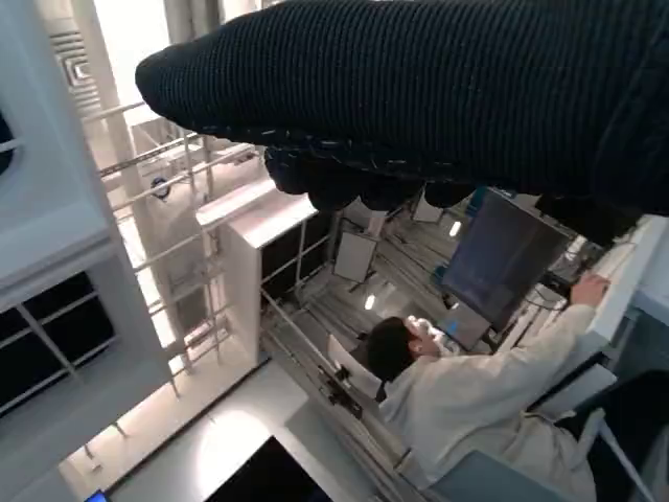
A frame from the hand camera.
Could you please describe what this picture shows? A tilted indoor view shows someone in a pale top reaching out an arm near a dark screen, with white furniture and railings around and a black ribbed finger-like shape across the top.
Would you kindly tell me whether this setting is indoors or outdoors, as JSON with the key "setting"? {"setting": "indoors"}
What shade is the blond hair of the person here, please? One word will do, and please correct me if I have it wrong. Dark
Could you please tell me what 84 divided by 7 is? 84 divided by 7 is 12.
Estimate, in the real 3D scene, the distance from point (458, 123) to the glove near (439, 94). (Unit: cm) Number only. 0.5
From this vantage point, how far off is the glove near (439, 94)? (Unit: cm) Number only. 6.1
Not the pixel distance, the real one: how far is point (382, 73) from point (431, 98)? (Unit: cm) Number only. 0.8
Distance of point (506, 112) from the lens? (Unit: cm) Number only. 5.8
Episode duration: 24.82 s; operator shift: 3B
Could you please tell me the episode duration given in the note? The episode duration is 24.82 s.
